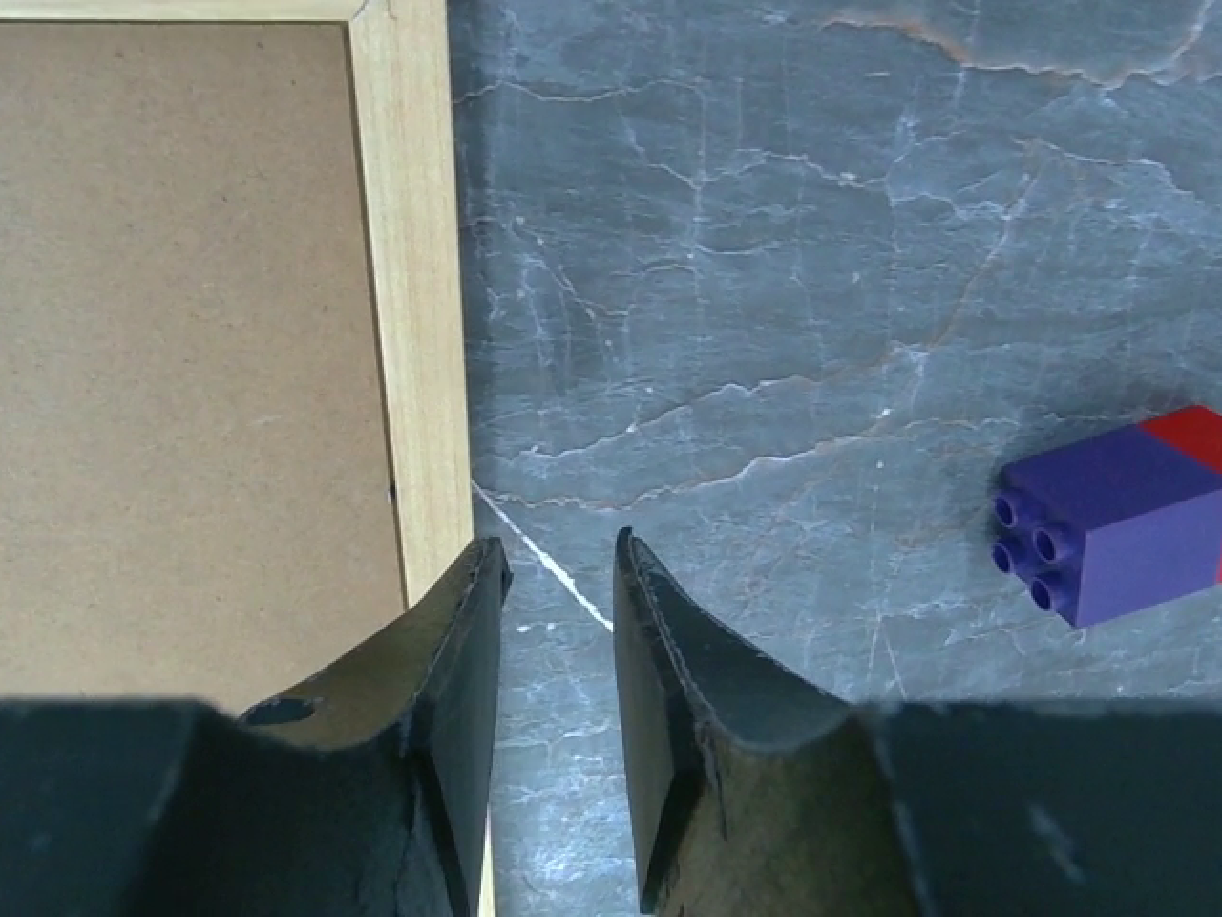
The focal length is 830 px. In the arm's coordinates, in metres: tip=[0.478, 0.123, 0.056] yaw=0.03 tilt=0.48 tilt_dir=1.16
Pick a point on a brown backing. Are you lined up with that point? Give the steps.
Brown backing: at (79, 472)
Going straight down, the gripper lands at: (519, 454)
Offset right in the image ≈ -0.090 m
Offset up in the image ≈ 0.007 m (as if seen from straight overhead; perspective puts the point's pixel below the landing spot)
Image right, in the arm's axes = (cos(yaw), sin(yaw)) = (cos(0.03), sin(0.03)) = (1.000, 0.030)
Image up, in the arm's axes = (-sin(yaw), cos(yaw)) = (-0.030, 1.000)
Move = offset right × image right + offset up × image up = -0.090 × (1.000, 0.030) + 0.007 × (-0.030, 1.000) = (-0.090, 0.004) m
New position = tip + move = (0.478, 0.123) + (-0.090, 0.004) = (0.388, 0.127) m
Distance to move = √((-0.090)² + 0.004²) = 0.090 m
Lined up (within 0.02 m)? 0.090 ≥ 0.02, so no
